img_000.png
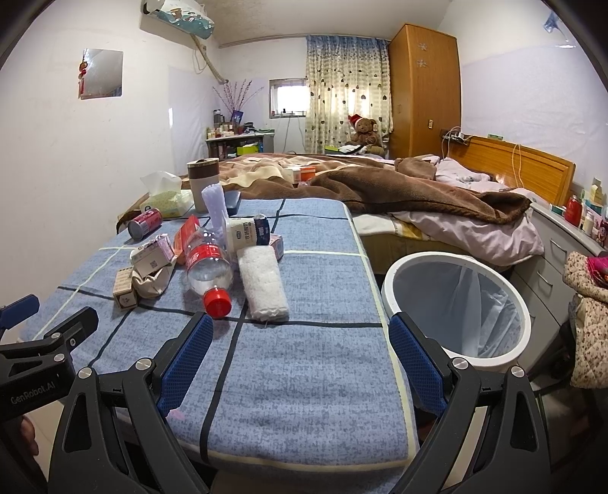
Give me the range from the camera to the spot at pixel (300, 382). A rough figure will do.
Roughly 0.18m.
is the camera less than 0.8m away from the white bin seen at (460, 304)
Yes.
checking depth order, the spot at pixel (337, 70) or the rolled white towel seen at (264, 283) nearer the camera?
The rolled white towel seen at (264, 283).
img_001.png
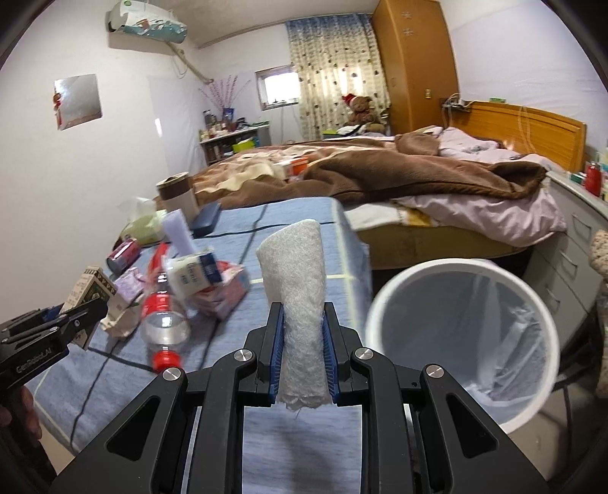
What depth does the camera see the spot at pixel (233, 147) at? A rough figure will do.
Roughly 2.29m.
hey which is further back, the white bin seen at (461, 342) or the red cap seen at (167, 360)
The white bin.
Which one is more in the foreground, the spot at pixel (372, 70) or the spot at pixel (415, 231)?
The spot at pixel (415, 231).
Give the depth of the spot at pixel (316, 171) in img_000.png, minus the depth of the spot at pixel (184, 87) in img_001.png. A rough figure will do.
-0.75m.
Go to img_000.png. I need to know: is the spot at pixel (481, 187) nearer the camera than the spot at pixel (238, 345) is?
No.
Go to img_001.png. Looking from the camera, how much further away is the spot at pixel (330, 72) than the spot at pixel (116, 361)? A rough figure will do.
Roughly 1.81m.
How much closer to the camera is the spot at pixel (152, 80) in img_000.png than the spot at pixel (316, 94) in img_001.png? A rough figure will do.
0.96m.
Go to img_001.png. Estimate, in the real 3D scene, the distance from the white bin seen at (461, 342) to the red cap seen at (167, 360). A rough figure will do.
Roughly 0.38m.
